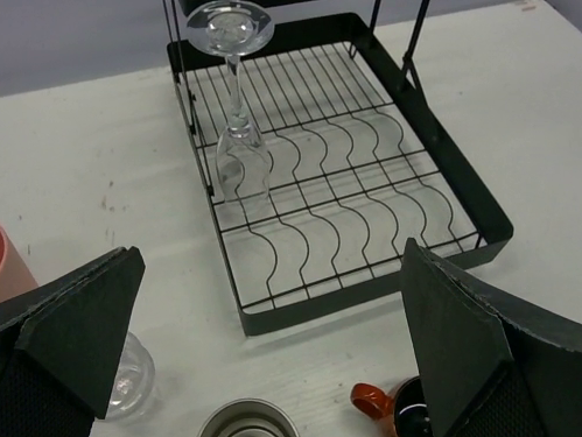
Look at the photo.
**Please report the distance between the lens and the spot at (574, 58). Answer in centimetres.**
About 71.9 cm

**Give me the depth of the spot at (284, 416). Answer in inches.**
About 13.3 in

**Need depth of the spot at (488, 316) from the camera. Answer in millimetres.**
About 89 mm

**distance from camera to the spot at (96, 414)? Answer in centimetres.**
About 11.6 cm

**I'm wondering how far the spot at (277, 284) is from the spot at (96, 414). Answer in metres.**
About 0.357 m

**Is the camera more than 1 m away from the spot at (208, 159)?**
No

